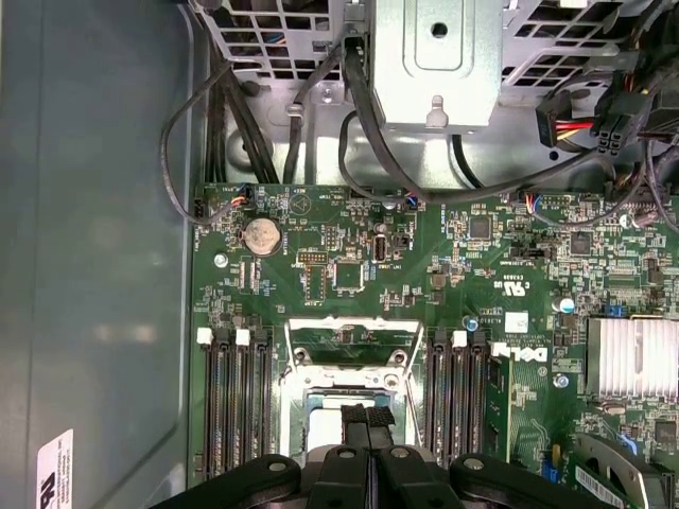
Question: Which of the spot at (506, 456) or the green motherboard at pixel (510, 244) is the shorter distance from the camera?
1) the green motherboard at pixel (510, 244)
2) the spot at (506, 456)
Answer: 2

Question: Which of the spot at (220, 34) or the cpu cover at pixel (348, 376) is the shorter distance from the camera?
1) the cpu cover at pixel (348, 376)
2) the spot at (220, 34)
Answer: 2

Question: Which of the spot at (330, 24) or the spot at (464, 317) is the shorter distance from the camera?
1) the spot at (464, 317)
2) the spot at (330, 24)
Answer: 2

